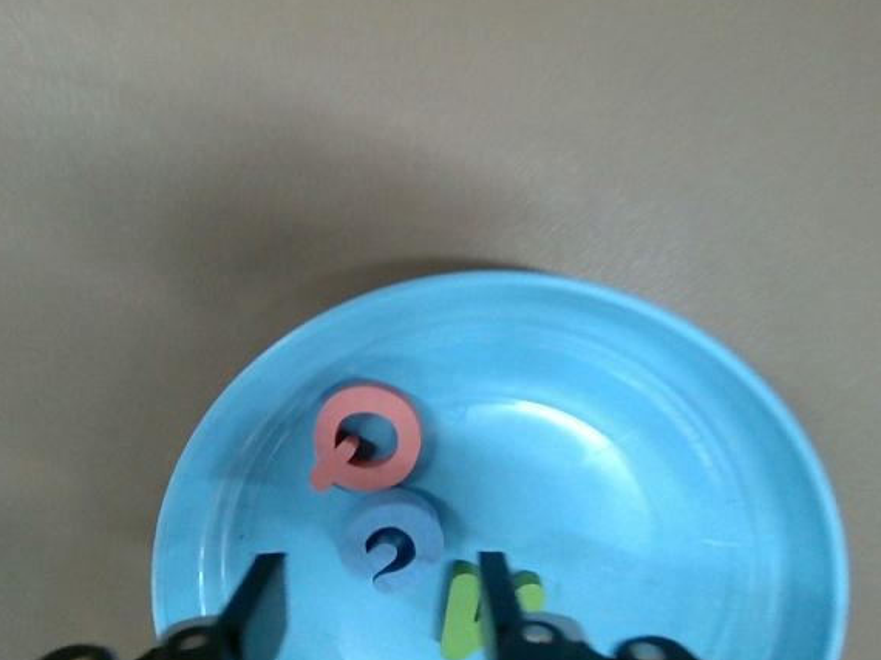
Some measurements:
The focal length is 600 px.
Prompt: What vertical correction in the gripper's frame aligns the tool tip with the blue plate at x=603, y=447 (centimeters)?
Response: Up by 3.2cm.

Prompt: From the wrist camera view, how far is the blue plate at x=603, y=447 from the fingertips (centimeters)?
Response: 7.7cm.

